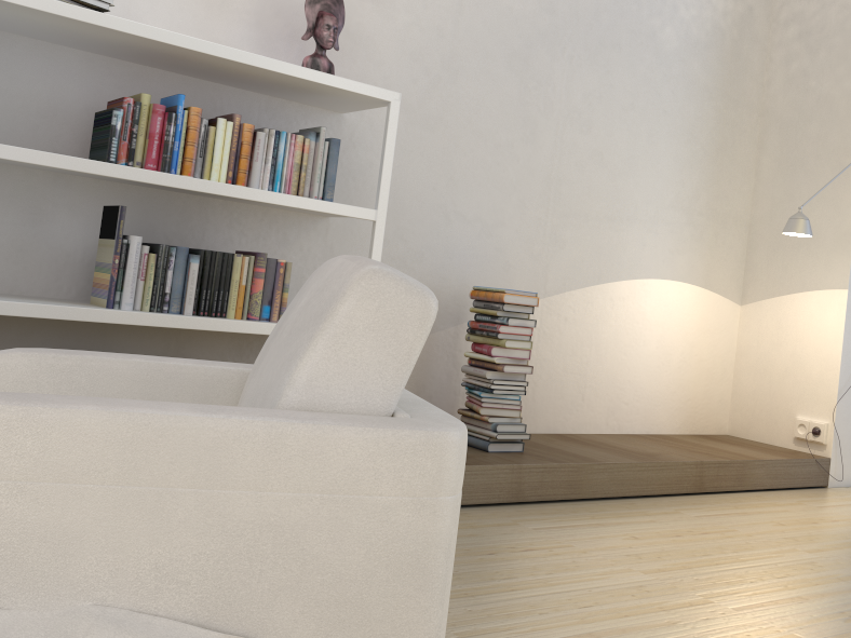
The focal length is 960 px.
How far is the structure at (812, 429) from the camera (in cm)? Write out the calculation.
Edges: (795, 427), (829, 434)
Physical span ≈ 19.2 cm
Span in pixels = √((829 - 795)² + (434 - 427)²) = 35 px
Distance from the camera = focal length · physical span / span in pixels = 960 · 19.2 / 35 = 526.6 cm
